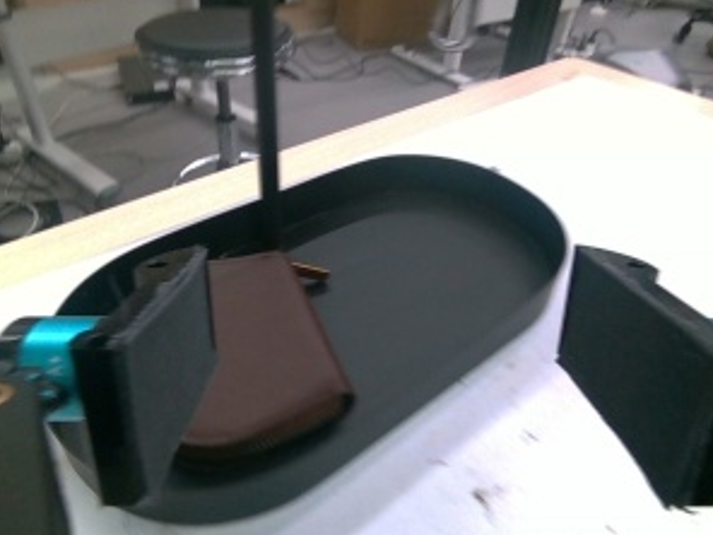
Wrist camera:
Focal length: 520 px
What's the range from the camera to the brown leather pouch @ (266, 357)? Give it in centimeters.
~22.9cm
What's the range from the camera to the surface at (364, 528)? Give it in centimeters.
~20.1cm
What's the range from the camera to the surface at (66, 261)? Give it in centimeters.
~31.6cm
What's the range from the camera to the surface at (523, 225)? Give it in centimeters.
~34.3cm
What's the range from the camera to the black rod @ (266, 104)? Give it in centimeters.
~26.4cm
What's the range from the camera to the surface at (538, 355)? Give it in centimeters.
~27.7cm
Which one is closer up, the surface at (692, 112) or the surface at (13, 140)?
The surface at (692, 112)
